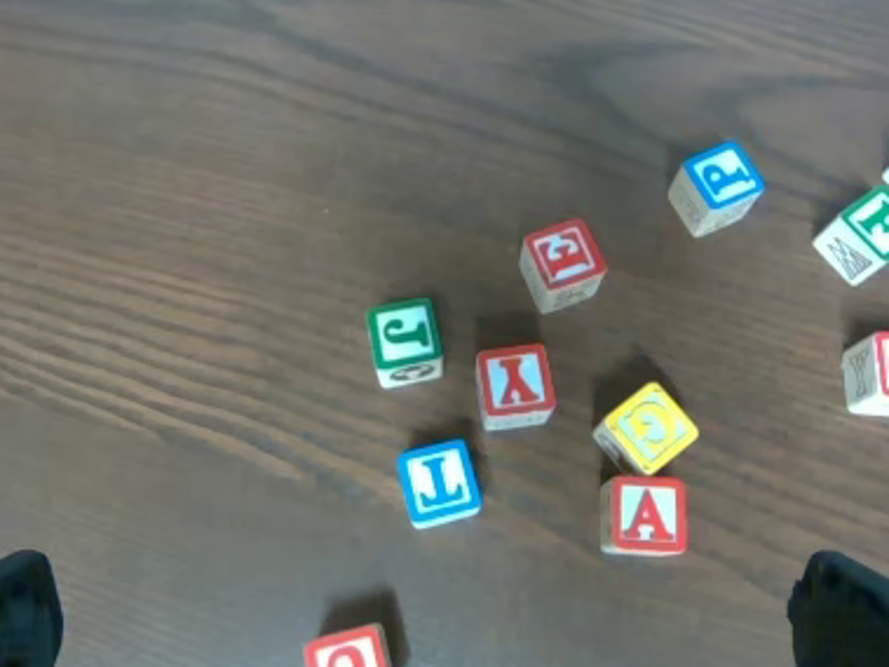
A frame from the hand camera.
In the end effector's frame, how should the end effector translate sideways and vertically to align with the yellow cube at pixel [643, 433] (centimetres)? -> right: 9.6 centimetres, down: 11.1 centimetres
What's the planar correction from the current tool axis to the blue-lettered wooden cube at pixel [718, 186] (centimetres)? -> right: 14.2 centimetres, down: 2.7 centimetres
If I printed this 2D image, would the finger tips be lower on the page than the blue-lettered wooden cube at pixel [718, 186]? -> yes
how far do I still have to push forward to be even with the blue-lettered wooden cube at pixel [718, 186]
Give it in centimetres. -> 28.3 centimetres
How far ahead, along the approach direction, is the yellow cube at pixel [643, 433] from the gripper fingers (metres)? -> 0.201 metres
